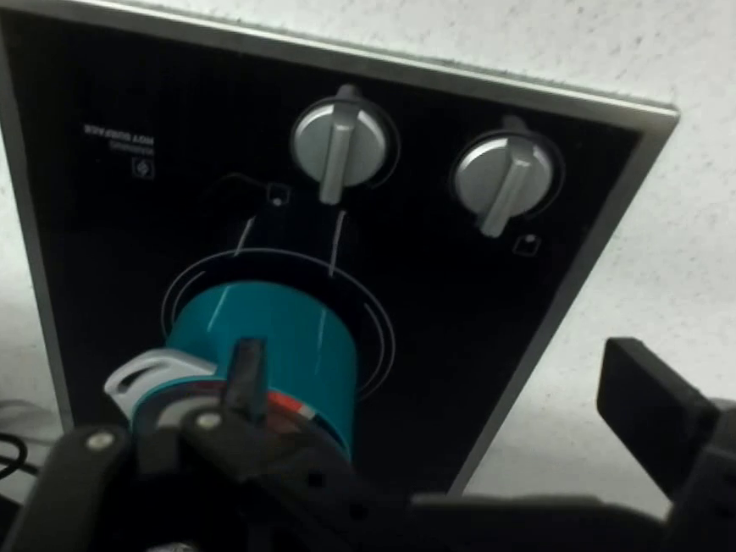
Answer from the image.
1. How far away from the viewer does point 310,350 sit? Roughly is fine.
About 31 centimetres
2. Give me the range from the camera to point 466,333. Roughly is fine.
About 36 centimetres
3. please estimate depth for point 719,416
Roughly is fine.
About 13 centimetres
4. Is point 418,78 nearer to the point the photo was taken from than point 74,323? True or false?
True
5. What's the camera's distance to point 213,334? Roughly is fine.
About 30 centimetres
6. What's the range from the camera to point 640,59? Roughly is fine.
About 25 centimetres
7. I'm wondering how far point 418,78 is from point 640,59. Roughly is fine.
About 9 centimetres
